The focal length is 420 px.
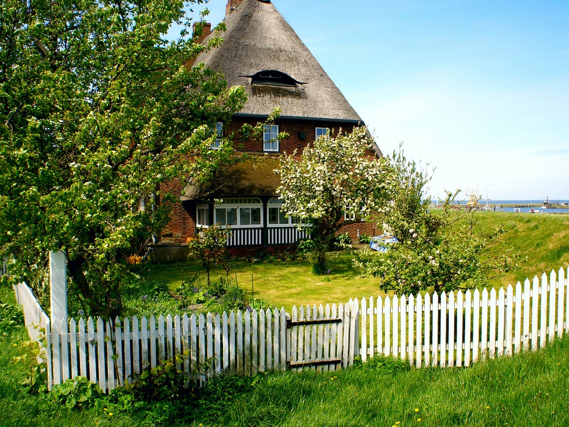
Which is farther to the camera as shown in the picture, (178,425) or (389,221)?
(389,221)

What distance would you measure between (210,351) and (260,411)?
116 centimetres

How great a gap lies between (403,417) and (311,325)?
1815mm

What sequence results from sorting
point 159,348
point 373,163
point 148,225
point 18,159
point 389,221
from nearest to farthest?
point 18,159, point 159,348, point 148,225, point 389,221, point 373,163

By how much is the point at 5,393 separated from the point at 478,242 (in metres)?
7.01

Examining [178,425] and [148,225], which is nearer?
[178,425]

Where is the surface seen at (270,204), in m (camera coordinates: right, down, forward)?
(-0.64, -0.43, 19.85)

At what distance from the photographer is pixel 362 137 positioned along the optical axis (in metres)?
23.0

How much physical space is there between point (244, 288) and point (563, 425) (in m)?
9.20

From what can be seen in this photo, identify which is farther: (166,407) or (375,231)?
(375,231)

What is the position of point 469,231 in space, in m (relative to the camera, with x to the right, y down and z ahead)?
(3.49, 0.33, 7.94)

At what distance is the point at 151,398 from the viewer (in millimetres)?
5159

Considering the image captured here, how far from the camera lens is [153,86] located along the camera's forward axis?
38.5 feet

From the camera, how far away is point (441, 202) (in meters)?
8.17

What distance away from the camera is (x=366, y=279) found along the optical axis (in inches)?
546

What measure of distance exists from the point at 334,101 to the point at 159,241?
11464 mm

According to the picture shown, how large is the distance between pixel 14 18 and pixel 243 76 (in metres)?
12.4

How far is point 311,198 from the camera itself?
601 inches

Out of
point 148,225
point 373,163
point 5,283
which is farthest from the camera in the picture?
point 373,163

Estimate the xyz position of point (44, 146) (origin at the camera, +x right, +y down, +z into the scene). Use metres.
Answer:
(-3.43, -0.96, 6.13)

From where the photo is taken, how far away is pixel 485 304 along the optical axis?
6310 millimetres

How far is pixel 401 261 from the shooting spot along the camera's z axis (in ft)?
23.5

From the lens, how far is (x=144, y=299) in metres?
9.46
